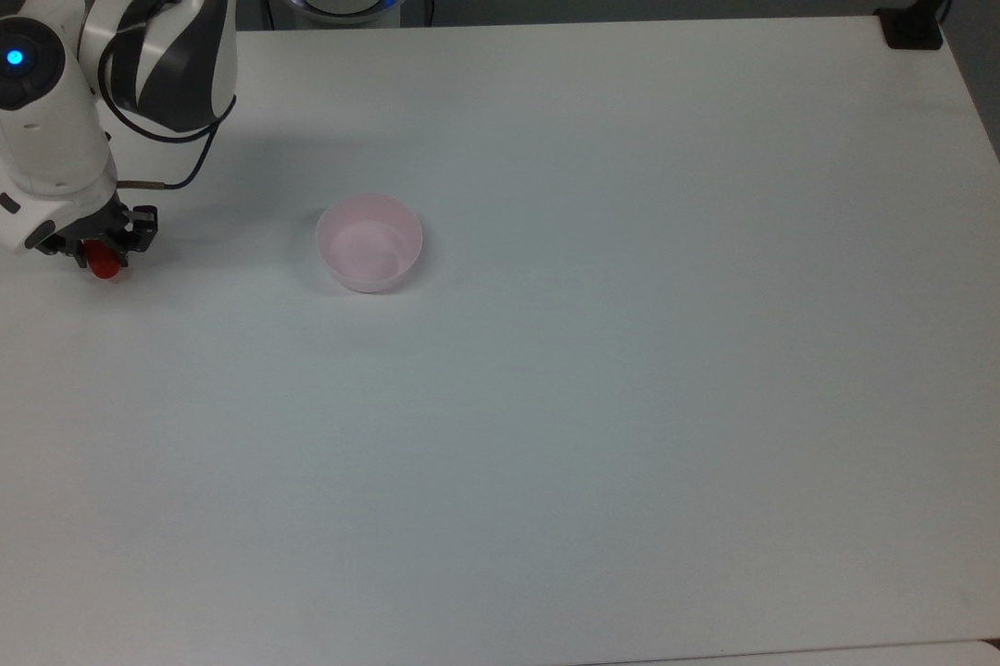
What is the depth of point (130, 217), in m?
0.835
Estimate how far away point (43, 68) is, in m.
0.592
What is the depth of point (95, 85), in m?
0.674
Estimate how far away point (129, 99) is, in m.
0.678
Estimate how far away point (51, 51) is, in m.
0.596
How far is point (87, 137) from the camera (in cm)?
65.6
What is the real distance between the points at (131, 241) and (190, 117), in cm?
24.3
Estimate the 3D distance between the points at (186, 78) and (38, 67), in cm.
11.0
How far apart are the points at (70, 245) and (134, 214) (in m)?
0.075
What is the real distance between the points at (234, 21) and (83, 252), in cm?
35.9
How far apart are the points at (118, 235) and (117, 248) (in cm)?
1.4
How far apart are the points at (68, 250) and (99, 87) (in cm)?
24.7
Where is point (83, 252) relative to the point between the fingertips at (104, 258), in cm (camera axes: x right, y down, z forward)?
-1.8, -0.5, -1.1
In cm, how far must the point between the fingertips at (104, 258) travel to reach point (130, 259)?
3.3
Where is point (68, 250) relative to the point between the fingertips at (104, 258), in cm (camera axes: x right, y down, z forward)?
-1.6, -0.4, -5.7
